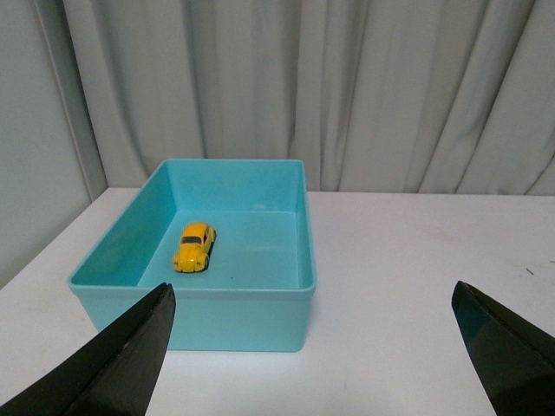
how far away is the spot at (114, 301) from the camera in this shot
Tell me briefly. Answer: It's about 319mm away.
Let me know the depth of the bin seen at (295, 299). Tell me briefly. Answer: I'd estimate 312mm.
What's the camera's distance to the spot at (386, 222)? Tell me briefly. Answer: Roughly 630mm.
